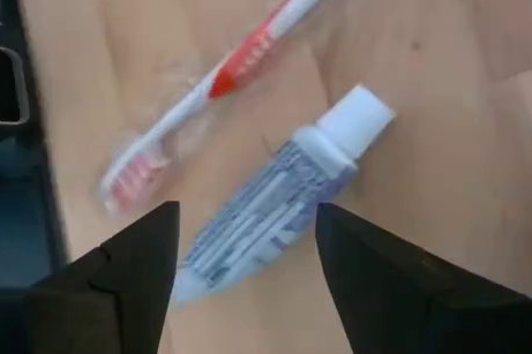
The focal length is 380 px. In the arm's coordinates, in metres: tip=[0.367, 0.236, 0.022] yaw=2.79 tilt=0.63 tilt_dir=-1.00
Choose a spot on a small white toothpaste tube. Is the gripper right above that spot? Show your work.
Small white toothpaste tube: at (260, 224)
Going straight down, the gripper lands at: (269, 210)
Gap right in the picture ≈ -0.003 m
Gap up in the picture ≈ -0.005 m
Picture right, in the arm's axes = (cos(yaw), sin(yaw)) = (cos(2.79), sin(2.79)) = (-0.939, 0.344)
Picture up, in the arm's axes = (-sin(yaw), cos(yaw)) = (-0.344, -0.939)
Move = gap right * picture right + gap up * picture up = -0.003 * (-0.939, 0.344) + (-0.005) * (-0.344, -0.939) = (0.005, 0.004) m
New position = tip + move = (0.367, 0.236) + (0.005, 0.004) = (0.372, 0.240) m
Length of the move = sqrt(0.005^2 + 0.004^2) = 0.006 m
Lined up (within 0.02 m)? 0.006 < 0.02, so yes
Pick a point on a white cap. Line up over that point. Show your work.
White cap: at (352, 125)
Going straight down, the gripper lands at: (269, 210)
Gap right in the picture ≈ 0.023 m
Gap up in the picture ≈ 0.027 m
Picture right, in the arm's axes = (cos(yaw), sin(yaw)) = (cos(2.79), sin(2.79)) = (-0.939, 0.344)
Picture up, in the arm's axes = (-sin(yaw), cos(yaw)) = (-0.344, -0.939)
Move = gap right * picture right + gap up * picture up = 0.023 * (-0.939, 0.344) + 0.027 * (-0.344, -0.939) = (-0.031, -0.017) m
New position = tip + move = (0.367, 0.236) + (-0.031, -0.017) = (0.336, 0.219) m
Length of the move = sqrt((-0.031)^2 + (-0.017)^2) = 0.035 m
Lined up before moving (within 0.02 m)? 0.035 >= 0.02, so no
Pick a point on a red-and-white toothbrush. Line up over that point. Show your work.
Red-and-white toothbrush: at (132, 179)
Going straight down, the gripper lands at: (269, 210)
Gap right in the picture ≈ -0.075 m
Gap up in the picture ≈ 0.005 m
Picture right, in the arm's axes = (cos(yaw), sin(yaw)) = (cos(2.79), sin(2.79)) = (-0.939, 0.344)
Picture up, in the arm's axes = (-sin(yaw), cos(yaw)) = (-0.344, -0.939)
Move = gap right * picture right + gap up * picture up = -0.075 * (-0.939, 0.344) + 0.005 * (-0.344, -0.939) = (0.069, -0.030) m
New position = tip + move = (0.367, 0.236) + (0.069, -0.030) = (0.436, 0.206) m
Length of the move = sqrt(0.069^2 + (-0.030)^2) = 0.075 m
Lined up before moving (within 0.02 m)? 0.075 >= 0.02, so no
